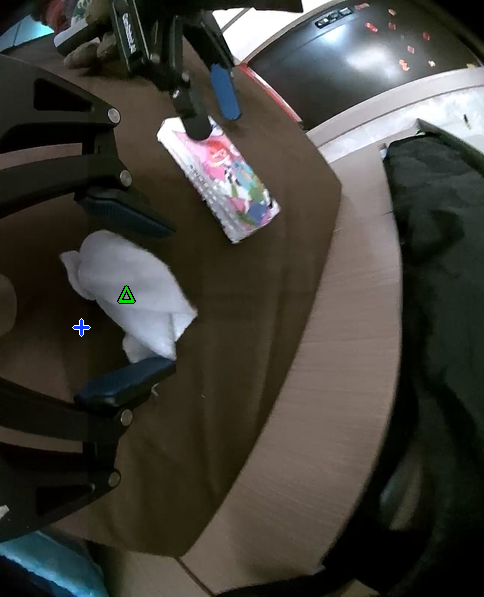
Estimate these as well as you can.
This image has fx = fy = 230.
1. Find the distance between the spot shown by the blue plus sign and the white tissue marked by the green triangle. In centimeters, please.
~3.6 centimetres
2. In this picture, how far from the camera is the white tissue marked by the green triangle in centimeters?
~9.4 centimetres
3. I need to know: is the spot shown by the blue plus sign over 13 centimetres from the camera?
no
